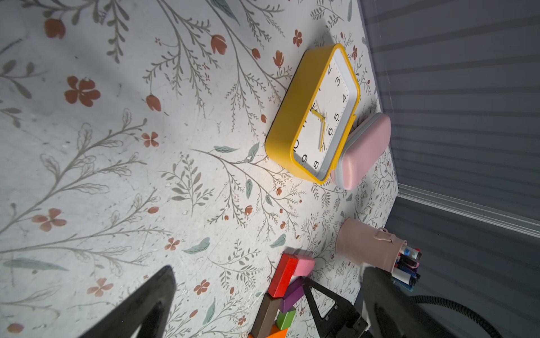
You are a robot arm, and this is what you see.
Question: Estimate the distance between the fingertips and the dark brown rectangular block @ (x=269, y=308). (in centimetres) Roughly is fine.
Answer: 24 centimetres

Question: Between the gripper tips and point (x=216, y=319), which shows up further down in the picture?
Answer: point (x=216, y=319)

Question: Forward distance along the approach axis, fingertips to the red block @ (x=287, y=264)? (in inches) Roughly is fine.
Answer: 5 inches

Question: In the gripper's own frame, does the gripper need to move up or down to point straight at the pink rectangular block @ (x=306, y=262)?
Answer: down

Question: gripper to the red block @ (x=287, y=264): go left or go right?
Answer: right

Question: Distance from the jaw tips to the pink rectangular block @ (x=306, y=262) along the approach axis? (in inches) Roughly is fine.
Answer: 6 inches

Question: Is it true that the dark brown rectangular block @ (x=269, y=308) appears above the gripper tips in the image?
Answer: no

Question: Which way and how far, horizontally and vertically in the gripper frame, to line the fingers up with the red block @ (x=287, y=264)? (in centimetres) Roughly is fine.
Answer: right: 3 centimetres; down: 17 centimetres

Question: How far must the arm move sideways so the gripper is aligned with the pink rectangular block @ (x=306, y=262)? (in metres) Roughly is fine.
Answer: right: 0.06 metres

